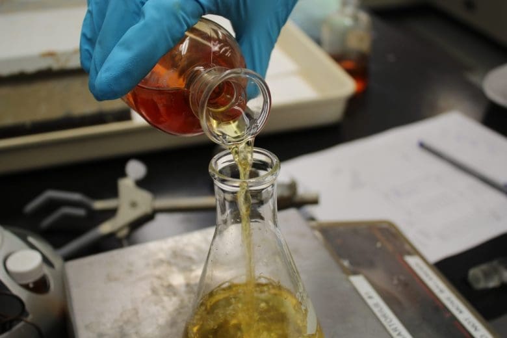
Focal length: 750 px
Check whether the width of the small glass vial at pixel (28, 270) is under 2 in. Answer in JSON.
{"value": true}
